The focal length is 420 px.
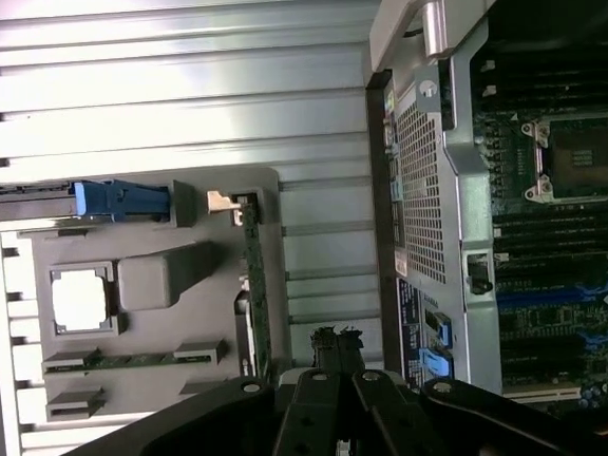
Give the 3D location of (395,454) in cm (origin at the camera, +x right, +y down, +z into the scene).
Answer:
(1.6, 4.0, 7.3)

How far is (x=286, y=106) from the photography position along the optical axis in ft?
1.194

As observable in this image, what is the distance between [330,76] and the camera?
1.186 ft

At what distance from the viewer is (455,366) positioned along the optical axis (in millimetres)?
221

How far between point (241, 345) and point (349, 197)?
0.512ft

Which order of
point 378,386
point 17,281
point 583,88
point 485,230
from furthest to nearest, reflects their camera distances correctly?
point 17,281, point 583,88, point 485,230, point 378,386

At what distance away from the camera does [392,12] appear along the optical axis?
0.780ft

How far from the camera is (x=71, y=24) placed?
367mm

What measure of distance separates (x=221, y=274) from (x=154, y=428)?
0.936ft

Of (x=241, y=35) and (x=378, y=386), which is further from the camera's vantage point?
(x=241, y=35)

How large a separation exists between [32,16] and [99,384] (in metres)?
0.332

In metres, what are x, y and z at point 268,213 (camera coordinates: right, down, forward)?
(-0.031, -0.012, 0.363)

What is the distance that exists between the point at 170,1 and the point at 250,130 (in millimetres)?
133

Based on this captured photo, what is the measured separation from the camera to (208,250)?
0.357m

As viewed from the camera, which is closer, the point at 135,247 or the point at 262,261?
the point at 262,261

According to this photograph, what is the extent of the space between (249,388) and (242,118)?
0.299m

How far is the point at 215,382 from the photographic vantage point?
1.204ft

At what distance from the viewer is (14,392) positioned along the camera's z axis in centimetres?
38.1

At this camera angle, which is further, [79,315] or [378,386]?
[79,315]

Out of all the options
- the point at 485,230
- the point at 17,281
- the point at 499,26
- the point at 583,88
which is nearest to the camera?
the point at 485,230

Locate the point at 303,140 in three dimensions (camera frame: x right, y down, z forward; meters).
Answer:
(0.000, -0.077, 0.365)

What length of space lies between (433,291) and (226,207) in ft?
0.440

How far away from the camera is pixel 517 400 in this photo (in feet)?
1.128
